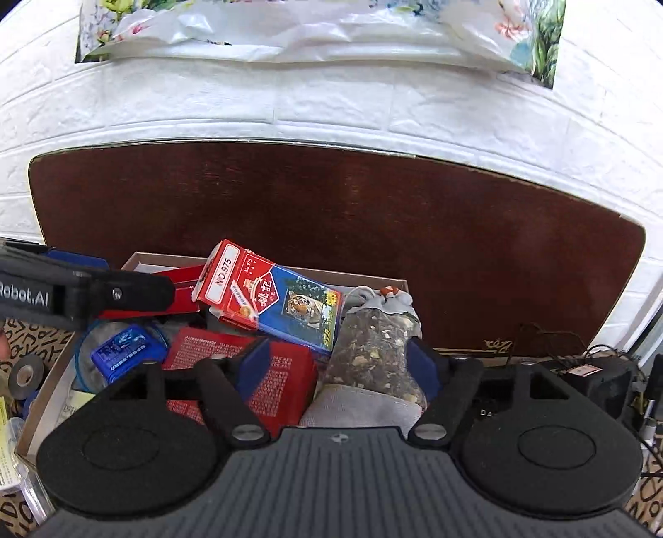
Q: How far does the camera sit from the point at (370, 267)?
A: 31.2 cm.
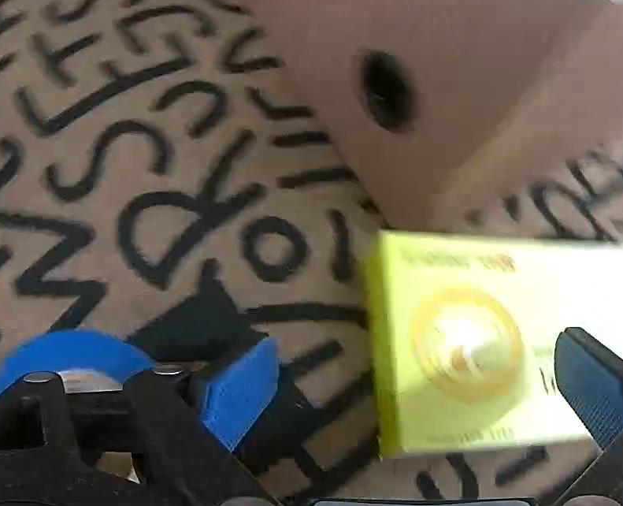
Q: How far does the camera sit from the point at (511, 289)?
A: 16.5 cm.
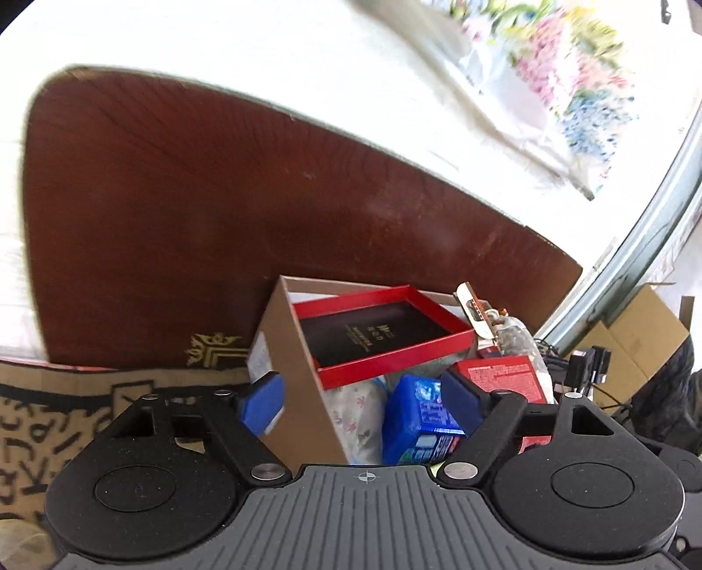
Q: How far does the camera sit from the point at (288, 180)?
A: 22.1 cm.
